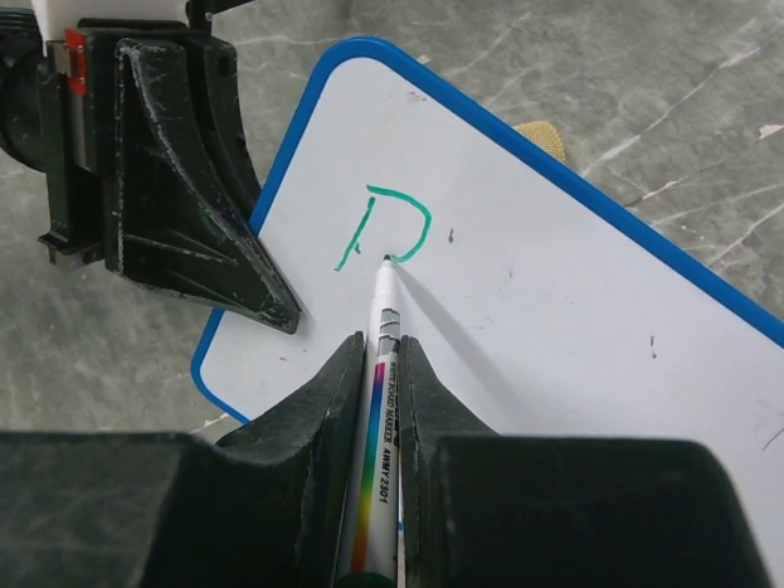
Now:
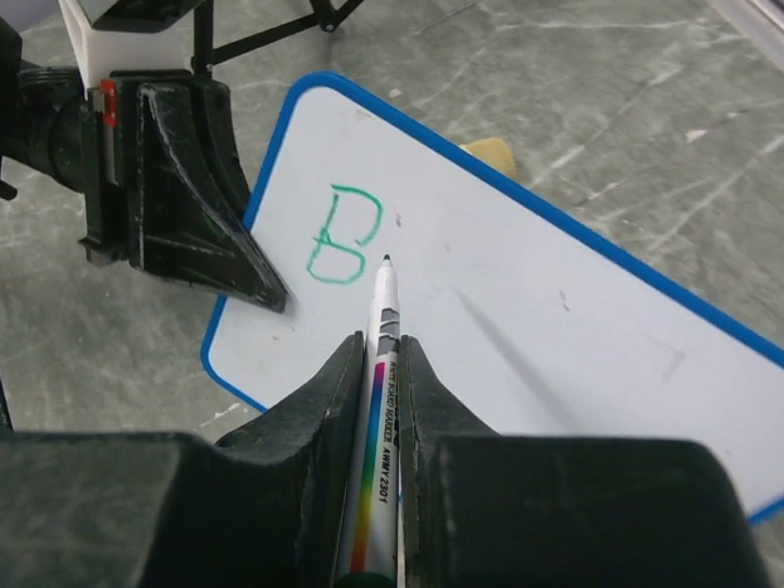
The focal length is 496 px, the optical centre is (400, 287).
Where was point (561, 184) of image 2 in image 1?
[612, 179]
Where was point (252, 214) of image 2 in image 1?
[261, 214]
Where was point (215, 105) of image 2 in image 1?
[218, 70]
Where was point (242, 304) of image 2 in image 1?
[244, 319]
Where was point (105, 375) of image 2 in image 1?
[80, 370]
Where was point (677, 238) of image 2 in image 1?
[742, 250]
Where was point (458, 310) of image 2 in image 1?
[517, 348]
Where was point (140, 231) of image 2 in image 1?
[118, 228]
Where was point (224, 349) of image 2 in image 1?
[220, 366]
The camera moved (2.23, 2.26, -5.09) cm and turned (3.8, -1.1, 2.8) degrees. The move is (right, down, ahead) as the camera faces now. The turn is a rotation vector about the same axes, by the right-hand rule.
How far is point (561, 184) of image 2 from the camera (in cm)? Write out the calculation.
Match in image 1: (612, 179)
Lens distortion: small
Corrected for the turn = (612, 179) rotated by (-3.8, 1.1, -2.8) degrees = (616, 202)
Disparity in x = 616 - 561 = 55 px
Pixels from centre = 616 - 400 = 216 px
Depth = (focal length * move right - pixels from centre * move ahead) / disparity = (496 * 2.23 - 216 * (-5.09)) / 55 = (1106.08 - (-1099.44)) / 55 = 2205.52 / 55 = 40.1 cm
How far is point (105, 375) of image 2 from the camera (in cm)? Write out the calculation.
Match in image 1: (80, 370)
Lens distortion: small
Corrected for the turn = (80, 370) rotated by (-3.8, 1.1, -2.8) degrees = (94, 418)
Disparity in y = 418 - 375 = 43 px
Pixels from centre = 418 - 287 = 131 px
Depth = (focal length * move down - pixels from centre * move ahead) / disparity = (496 * 2.26 - 131 * (-5.09)) / 43 = (1120.96 - (-666.79)) / 43 = 1787.75 / 43 = 41.6 cm
